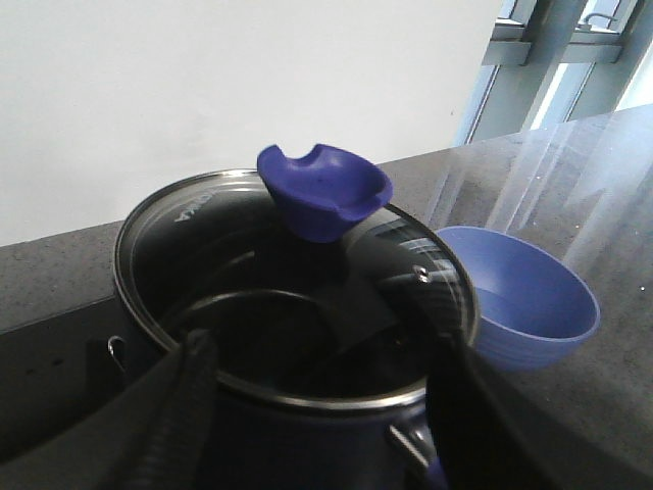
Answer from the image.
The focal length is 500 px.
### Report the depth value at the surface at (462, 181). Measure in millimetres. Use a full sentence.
The z-distance from the camera to the surface at (462, 181) is 740 millimetres.

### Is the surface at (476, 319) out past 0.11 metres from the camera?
yes

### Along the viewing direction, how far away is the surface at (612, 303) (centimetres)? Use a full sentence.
The surface at (612, 303) is at a depth of 55.3 centimetres.

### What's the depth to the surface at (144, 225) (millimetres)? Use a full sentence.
The camera sees the surface at (144, 225) at a depth of 240 millimetres.

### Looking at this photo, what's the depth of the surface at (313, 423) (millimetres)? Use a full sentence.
From the lens, the surface at (313, 423) is about 174 millimetres away.

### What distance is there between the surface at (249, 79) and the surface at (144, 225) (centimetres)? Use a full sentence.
The surface at (249, 79) and the surface at (144, 225) sit about 28.9 centimetres from each other.

